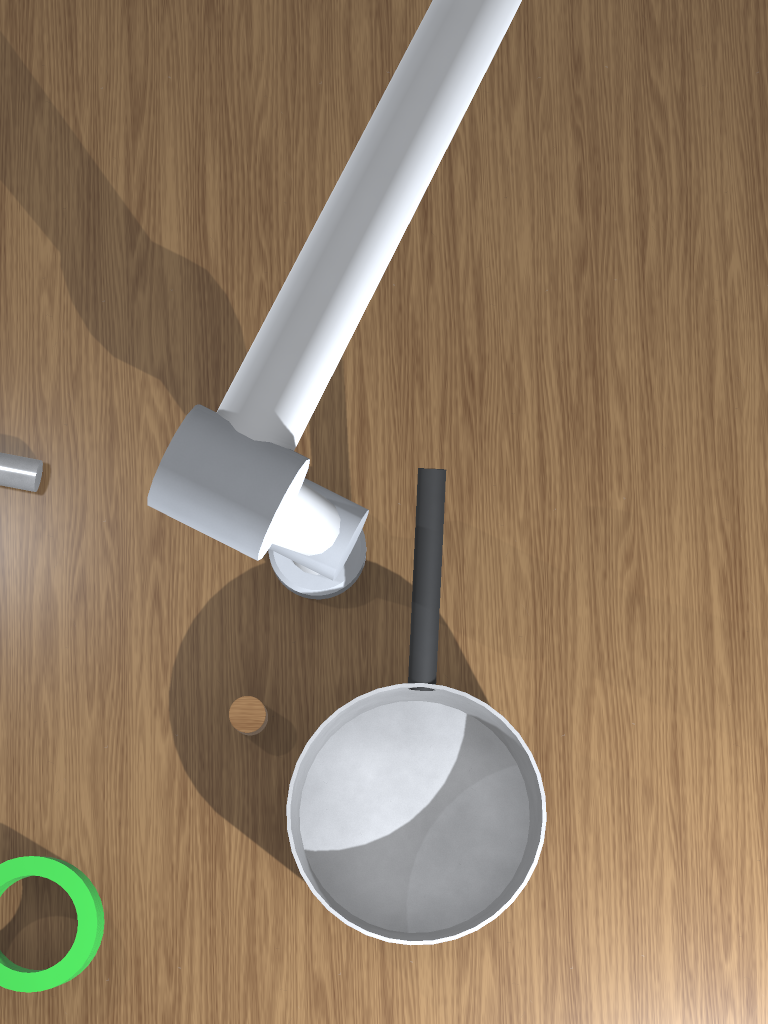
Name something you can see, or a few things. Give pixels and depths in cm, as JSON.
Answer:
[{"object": "cylinder", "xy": [248, 715], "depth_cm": 186.2}, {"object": "pot", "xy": [417, 789], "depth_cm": 188.6}]

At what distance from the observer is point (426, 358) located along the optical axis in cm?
194.5

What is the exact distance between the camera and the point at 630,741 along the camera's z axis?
1896 mm

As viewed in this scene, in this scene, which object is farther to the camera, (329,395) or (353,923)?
(329,395)

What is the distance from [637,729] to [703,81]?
1.832 ft

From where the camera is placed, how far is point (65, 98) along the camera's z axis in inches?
77.92

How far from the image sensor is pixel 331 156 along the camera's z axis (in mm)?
1971

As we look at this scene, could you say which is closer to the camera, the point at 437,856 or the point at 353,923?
the point at 353,923

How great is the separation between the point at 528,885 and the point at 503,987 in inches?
3.31

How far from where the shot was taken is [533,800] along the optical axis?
1.843m

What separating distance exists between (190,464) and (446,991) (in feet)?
2.605

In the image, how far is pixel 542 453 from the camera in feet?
6.340

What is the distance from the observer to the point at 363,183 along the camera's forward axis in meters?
1.279

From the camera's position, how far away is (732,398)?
1939 mm

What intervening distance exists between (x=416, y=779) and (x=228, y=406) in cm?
72.0

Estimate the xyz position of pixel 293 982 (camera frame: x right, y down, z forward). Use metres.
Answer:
(-0.073, 0.380, 1.867)

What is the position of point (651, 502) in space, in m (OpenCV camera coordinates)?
(0.223, -0.008, 1.926)
